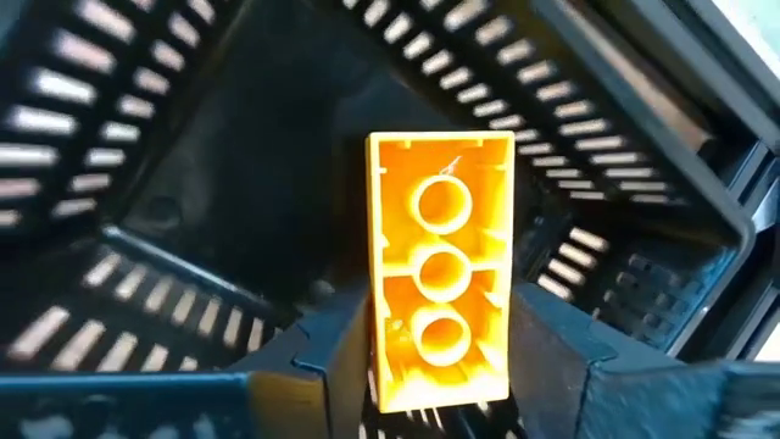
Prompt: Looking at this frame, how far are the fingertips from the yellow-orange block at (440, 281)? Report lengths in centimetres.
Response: 1.4

